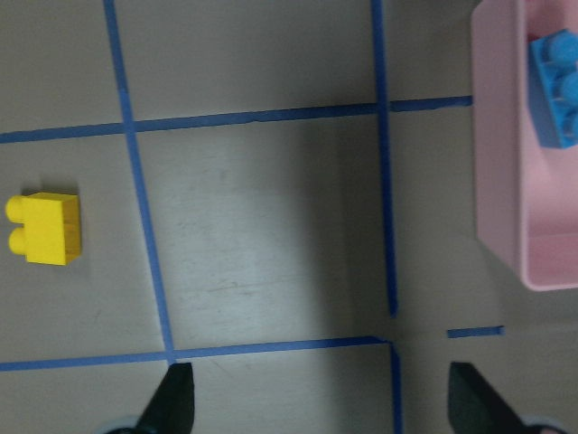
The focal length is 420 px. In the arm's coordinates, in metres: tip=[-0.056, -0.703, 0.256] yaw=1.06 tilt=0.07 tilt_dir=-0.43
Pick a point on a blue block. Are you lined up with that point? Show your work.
Blue block: at (553, 83)
Spot straight below the gripper: (304, 228)
Offset right in the picture ≈ 0.204 m
Offset up in the picture ≈ 0.128 m
Picture right, in the arm's axes = (cos(yaw), sin(yaw)) = (cos(1.06), sin(1.06)) = (0.489, 0.872)
Picture up, in the arm's axes = (-sin(yaw), cos(yaw)) = (-0.872, 0.489)
Move = offset right * picture right + offset up * picture up = 0.204 * (0.489, 0.872) + 0.128 * (-0.872, 0.489) = (-0.012, 0.240) m
New position = tip + move = (-0.056, -0.703) + (-0.012, 0.240) = (-0.068, -0.463) m
Distance to move = sqrt((-0.012)^2 + 0.240^2) = 0.240 m
Lined up (within 0.02 m)? 0.240 >= 0.02, so no
